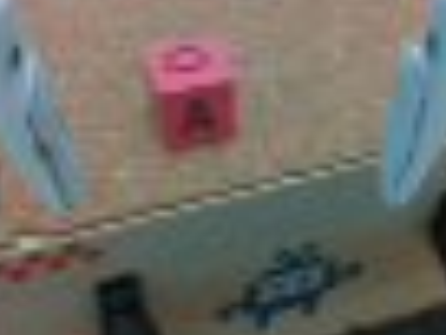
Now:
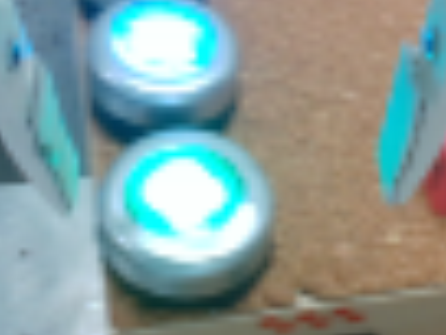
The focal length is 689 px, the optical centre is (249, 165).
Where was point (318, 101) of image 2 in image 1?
[61, 65]
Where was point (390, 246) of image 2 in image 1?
[118, 181]
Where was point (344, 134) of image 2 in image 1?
[84, 90]
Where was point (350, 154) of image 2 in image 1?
[89, 106]
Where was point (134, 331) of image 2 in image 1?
out of view
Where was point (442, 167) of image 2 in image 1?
[156, 99]
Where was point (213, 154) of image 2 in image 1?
out of view
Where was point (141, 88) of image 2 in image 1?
out of view
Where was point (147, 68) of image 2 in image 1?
out of view
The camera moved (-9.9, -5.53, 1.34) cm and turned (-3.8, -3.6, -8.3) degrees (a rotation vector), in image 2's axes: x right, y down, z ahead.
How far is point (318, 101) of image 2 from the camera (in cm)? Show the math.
In image 1: (61, 65)
Lens distortion: small
With the camera's turn undone = (61, 65) rotated by (3.8, 3.6, 8.3) degrees = (124, -3)
Shift in x = 124 − 318 = -194 px
Pixels from centre = 124 − 249 = -125 px
Depth = (focal length × move right − pixels from centre × move ahead) ÷ shift = (689 × (-9.9) − (-125) × 1.34) ÷ (-194) = (-6821.1 − (-167.5)) ÷ (-194) = -6653.6 ÷ (-194) = 34.3 cm
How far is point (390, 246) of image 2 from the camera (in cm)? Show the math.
In image 1: (118, 181)
Lens distortion: small
With the camera's turn undone = (118, 181) rotated by (3.8, 3.6, 8.3) degrees = (164, 120)
Shift in x = 164 − 390 = -226 px
Pixels from centre = 164 − 249 = -85 px
Depth = (focal length × move right − pixels from centre × move ahead) ÷ shift = (689 × (-9.9) − (-85) × 1.34) ÷ (-226) = (-6821.1 − (-113.9)) ÷ (-226) = -6707.2 ÷ (-226) = 29.7 cm
